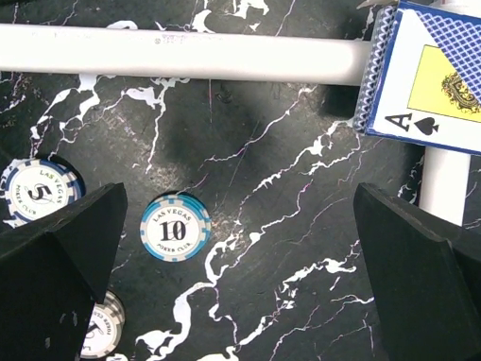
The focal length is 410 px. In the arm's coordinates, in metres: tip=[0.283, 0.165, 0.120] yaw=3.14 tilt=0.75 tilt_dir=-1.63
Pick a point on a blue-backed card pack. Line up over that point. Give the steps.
Blue-backed card pack: at (465, 72)
Going straight down, the gripper lands at: (230, 147)
Gap right in the image ~ 0.113 m
Gap up in the image ~ 0.044 m
Image right, in the arm's axes = (cos(yaw), sin(yaw)) = (cos(3.14), sin(3.14)) = (-1.000, 0.002)
Image up, in the arm's axes = (-sin(yaw), cos(yaw)) = (-0.002, -1.000)
Move = gap right * image right + gap up * image up = 0.113 * (-1.000, 0.002) + 0.044 * (-0.002, -1.000) = (-0.113, -0.044) m
Target = tip + move = (0.283, 0.165) + (-0.113, -0.044) = (0.170, 0.121) m
Length of the move = sqrt((-0.113)**2 + (-0.044)**2) = 0.121 m
Already lined up (within 0.02 m)? 0.121 >= 0.02, so no
